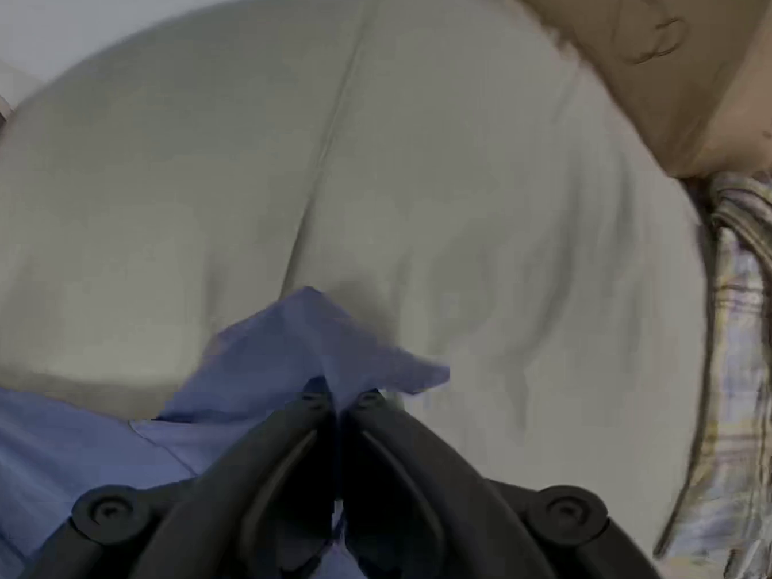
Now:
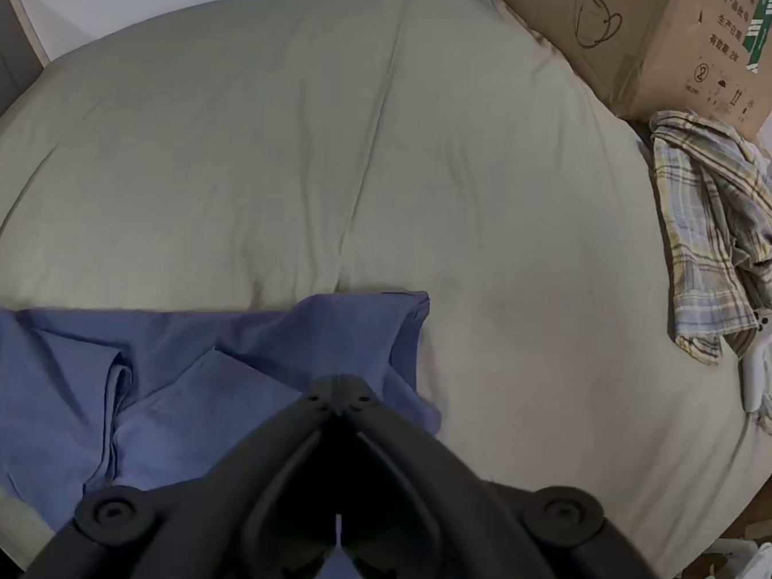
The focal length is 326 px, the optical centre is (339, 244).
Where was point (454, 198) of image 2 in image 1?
hidden
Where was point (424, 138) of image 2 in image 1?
[355, 308]
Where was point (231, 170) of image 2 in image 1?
[113, 354]
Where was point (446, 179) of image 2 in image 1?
hidden
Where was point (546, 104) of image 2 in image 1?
[573, 184]
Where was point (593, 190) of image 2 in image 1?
[620, 368]
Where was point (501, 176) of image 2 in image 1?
[471, 380]
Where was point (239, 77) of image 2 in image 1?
[139, 171]
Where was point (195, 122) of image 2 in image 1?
[87, 257]
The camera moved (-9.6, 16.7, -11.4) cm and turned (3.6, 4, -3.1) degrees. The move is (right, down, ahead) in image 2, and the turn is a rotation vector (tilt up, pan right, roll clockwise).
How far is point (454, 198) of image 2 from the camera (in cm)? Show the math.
Match in image 1: hidden, so can't triangulate
Estimated depth ≈ 28.0 cm
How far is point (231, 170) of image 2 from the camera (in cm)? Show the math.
Match in image 1: (113, 354)
Lens distortion: too large to triangulate
Estimated depth ≈ 31.1 cm
